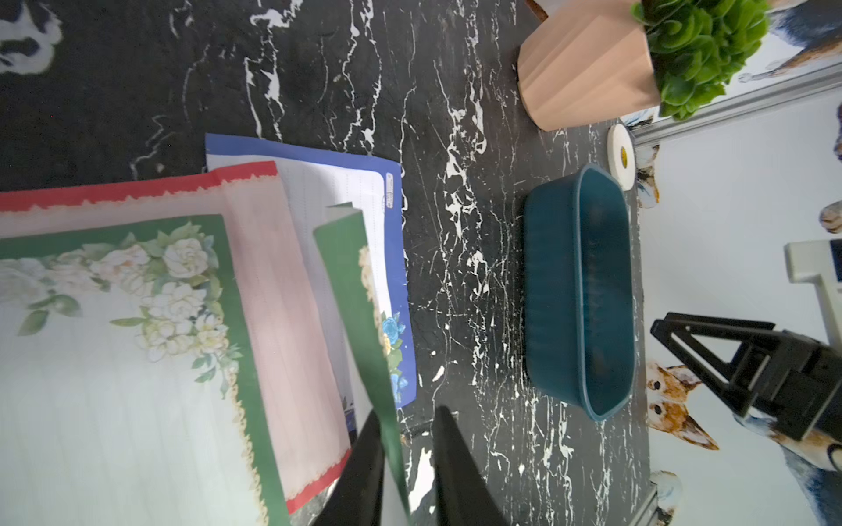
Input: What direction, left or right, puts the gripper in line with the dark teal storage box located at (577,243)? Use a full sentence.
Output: The dark teal storage box located at (577,243) is positioned to the gripper's right.
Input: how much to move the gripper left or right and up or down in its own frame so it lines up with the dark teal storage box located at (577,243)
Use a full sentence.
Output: The gripper should go 15.6 cm to the right and 2.7 cm down.
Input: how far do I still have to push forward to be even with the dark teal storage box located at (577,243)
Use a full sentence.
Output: In the pointing direction, the distance still to close between the jaws and the dark teal storage box located at (577,243) is 19.0 cm.
